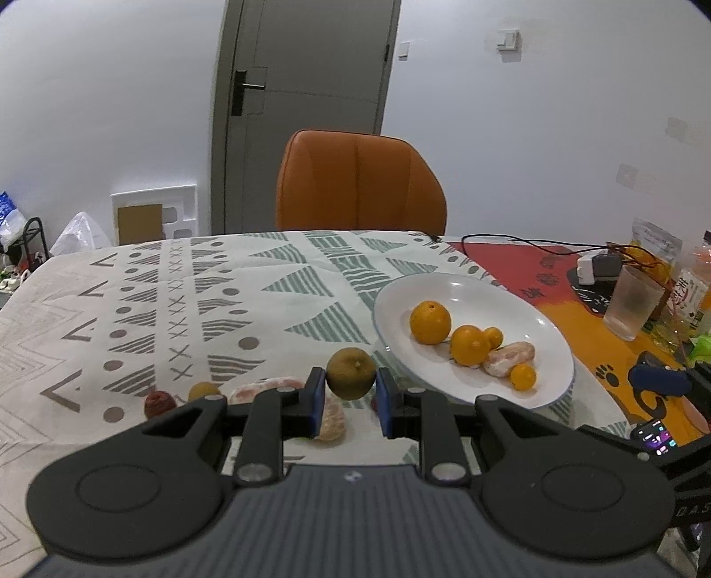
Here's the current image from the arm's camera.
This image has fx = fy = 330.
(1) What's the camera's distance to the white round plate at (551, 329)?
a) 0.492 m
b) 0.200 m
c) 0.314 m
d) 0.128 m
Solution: c
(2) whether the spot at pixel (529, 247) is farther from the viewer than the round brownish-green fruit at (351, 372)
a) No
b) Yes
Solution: b
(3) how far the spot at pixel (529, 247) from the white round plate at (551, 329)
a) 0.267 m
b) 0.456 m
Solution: b
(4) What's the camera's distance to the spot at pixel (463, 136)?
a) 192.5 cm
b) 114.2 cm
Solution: b
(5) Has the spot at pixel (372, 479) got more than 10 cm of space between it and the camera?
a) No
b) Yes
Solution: a
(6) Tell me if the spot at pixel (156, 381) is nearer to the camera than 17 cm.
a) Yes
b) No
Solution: b
